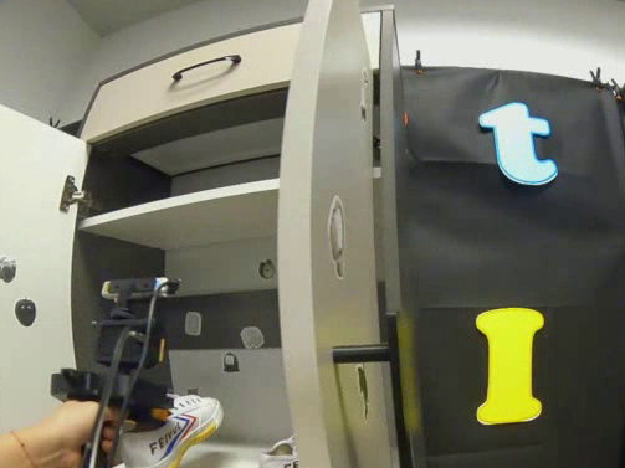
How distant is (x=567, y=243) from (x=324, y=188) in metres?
0.901

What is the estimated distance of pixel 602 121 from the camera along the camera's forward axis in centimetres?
93.2

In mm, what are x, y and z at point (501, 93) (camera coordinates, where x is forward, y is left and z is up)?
(1017, -504, 493)

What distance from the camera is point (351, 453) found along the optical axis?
19.0 cm

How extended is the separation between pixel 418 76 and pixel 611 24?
34.69 inches

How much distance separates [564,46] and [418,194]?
2.787 feet

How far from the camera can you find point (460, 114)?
1016mm

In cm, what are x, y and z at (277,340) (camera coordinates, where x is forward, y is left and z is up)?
(73.4, 7.2, -22.3)

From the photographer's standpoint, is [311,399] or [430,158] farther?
[430,158]

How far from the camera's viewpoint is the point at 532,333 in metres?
0.822

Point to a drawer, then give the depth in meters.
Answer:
[203,87], 0.560 meters

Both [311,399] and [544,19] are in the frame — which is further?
[544,19]

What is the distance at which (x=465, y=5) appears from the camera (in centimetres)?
116.8

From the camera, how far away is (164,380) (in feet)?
2.474

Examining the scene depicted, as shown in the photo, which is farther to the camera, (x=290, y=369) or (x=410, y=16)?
(x=410, y=16)

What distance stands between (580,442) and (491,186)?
81.0 cm

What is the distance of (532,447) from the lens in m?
0.741

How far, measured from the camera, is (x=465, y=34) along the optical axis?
44.22 inches
